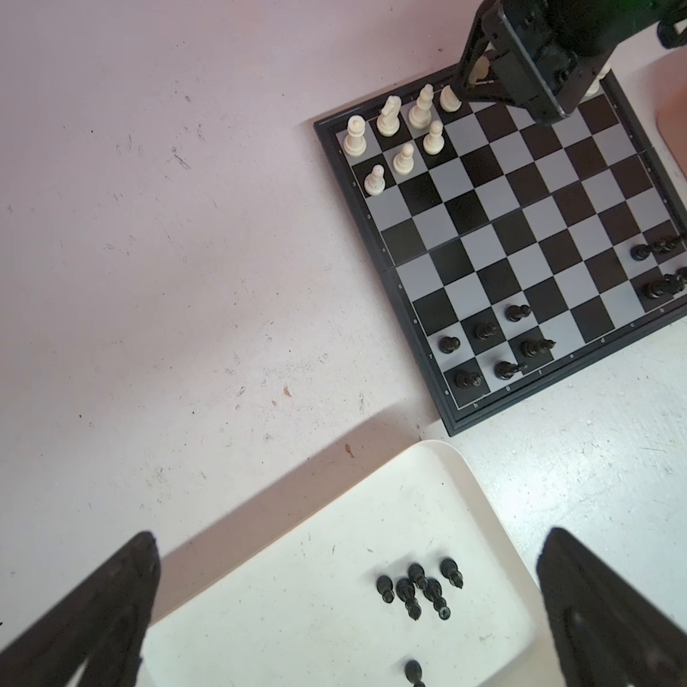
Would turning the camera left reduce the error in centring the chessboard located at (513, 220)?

no

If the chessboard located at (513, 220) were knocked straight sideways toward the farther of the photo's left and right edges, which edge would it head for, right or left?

left

